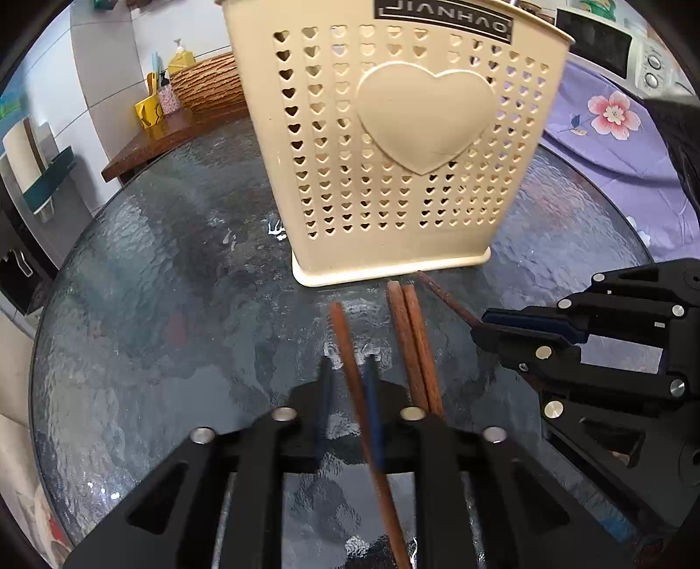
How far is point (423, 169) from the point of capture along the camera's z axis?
103 millimetres

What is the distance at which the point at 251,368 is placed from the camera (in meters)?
0.13

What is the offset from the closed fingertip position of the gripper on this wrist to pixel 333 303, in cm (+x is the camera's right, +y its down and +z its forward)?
(-0.9, -3.0, 2.5)

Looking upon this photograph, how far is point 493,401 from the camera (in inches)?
4.64

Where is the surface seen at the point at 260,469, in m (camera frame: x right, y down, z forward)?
(-0.023, 0.045, 0.055)

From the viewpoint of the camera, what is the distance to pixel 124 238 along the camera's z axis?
0.21m

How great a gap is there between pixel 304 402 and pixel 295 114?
0.332ft

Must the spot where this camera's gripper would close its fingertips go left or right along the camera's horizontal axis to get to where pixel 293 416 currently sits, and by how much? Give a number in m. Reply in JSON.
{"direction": "left", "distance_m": 0.017}

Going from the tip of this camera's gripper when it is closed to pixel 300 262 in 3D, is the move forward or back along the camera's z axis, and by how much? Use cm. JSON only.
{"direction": "forward", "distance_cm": 2.1}

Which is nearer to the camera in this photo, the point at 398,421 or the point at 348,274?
the point at 398,421

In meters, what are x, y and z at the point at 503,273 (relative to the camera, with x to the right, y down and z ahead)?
(0.107, -0.015, 0.164)

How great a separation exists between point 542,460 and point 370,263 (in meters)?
0.15

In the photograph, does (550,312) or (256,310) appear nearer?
(550,312)

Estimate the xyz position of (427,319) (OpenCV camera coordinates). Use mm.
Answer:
(44, 14, 147)

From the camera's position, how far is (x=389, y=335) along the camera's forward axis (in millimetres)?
143

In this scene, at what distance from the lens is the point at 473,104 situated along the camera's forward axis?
0.08m

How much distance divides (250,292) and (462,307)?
132mm

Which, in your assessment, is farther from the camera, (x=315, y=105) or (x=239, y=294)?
(x=239, y=294)

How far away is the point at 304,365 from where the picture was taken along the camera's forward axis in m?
0.14

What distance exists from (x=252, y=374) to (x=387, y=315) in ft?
0.27

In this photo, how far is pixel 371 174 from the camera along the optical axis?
10.4 centimetres

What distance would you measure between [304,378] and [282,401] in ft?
0.05

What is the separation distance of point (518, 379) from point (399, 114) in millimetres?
142

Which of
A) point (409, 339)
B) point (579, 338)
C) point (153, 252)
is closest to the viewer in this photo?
point (579, 338)

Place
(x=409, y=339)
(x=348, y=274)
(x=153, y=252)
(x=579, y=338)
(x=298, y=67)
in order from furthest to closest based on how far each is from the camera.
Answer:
(x=153, y=252) > (x=348, y=274) > (x=409, y=339) > (x=579, y=338) > (x=298, y=67)

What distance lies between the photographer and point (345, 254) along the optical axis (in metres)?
0.15

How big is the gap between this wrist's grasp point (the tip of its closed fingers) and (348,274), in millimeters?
55
